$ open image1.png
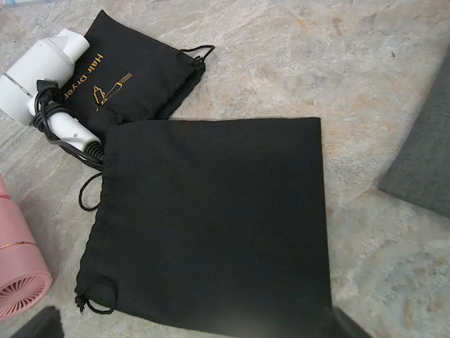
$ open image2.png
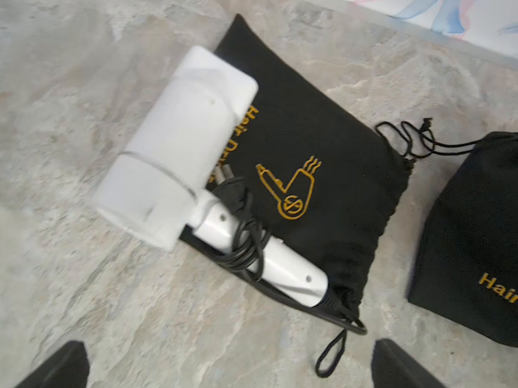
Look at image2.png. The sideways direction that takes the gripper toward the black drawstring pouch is right.
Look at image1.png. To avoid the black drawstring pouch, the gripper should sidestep right.
